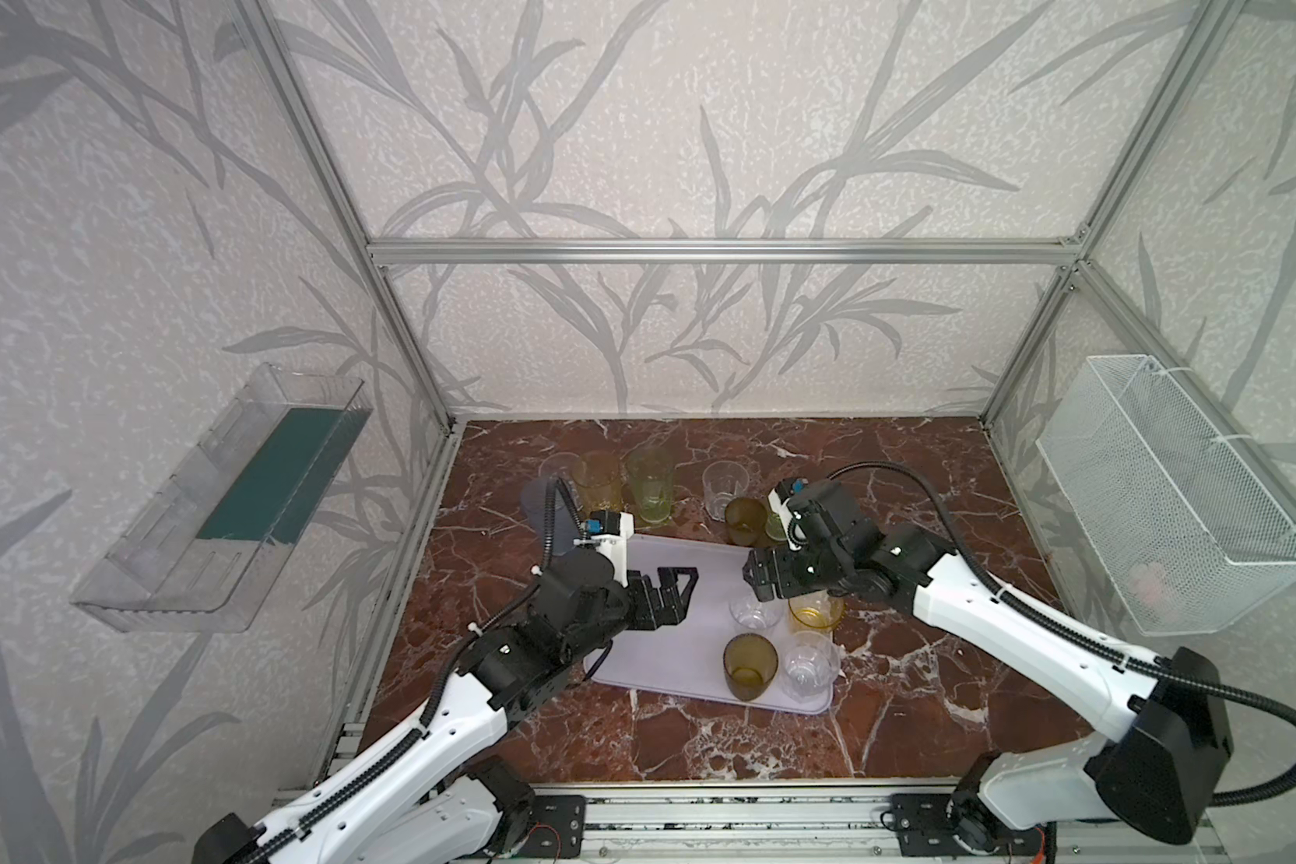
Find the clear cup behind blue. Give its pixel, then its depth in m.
(571, 466), 1.050 m
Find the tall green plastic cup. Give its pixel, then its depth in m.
(654, 507), 1.014 m
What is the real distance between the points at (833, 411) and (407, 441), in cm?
89.7
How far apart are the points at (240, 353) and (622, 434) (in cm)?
65.4
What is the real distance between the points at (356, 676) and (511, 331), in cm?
66.3
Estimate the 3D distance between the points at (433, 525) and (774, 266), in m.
0.783
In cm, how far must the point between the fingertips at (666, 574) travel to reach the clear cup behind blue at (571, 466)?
37.0
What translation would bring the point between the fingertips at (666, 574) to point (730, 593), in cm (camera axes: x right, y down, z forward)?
9.3, 5.1, 11.6
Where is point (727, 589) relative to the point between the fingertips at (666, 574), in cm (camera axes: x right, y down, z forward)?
8.8, 4.6, 12.2
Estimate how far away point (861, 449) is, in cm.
119.5
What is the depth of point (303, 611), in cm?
84.3
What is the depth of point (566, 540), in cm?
102.6
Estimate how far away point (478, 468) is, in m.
1.158
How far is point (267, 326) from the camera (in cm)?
77.5
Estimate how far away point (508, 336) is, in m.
1.125
